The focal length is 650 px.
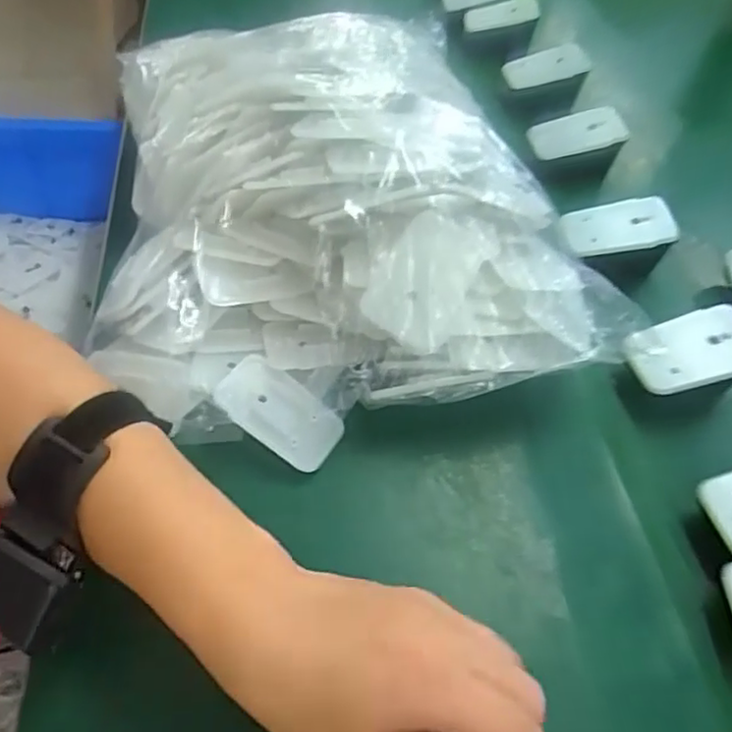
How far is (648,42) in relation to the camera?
1137 millimetres

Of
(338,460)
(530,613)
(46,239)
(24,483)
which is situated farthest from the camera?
(46,239)

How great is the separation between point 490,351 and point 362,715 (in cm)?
18.6

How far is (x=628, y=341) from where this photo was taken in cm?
35.4

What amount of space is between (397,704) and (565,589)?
13.0cm

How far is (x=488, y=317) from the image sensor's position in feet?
1.148

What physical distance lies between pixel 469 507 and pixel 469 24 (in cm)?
47.0

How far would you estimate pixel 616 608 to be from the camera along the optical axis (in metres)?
0.320

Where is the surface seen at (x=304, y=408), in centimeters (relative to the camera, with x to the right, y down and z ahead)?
(-3.5, 2.3, 36.4)

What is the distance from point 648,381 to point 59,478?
0.305 metres

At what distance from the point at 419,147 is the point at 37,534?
10.46 inches

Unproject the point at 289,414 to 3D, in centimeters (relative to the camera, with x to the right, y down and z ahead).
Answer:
(-4.3, 2.6, 36.0)

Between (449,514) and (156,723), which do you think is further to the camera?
(449,514)

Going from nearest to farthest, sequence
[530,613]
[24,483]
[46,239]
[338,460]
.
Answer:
[24,483] → [530,613] → [338,460] → [46,239]

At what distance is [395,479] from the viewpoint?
35.6cm

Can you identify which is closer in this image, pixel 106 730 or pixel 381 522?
pixel 106 730

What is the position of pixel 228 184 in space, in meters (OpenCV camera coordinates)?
(-0.082, -0.109, 0.374)

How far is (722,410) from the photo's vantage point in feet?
1.341

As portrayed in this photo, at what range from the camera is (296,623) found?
242 mm

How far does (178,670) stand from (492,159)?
0.985ft

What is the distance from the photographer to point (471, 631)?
0.854 ft

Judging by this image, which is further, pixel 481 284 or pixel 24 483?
pixel 481 284

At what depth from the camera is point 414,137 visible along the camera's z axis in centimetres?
35.0
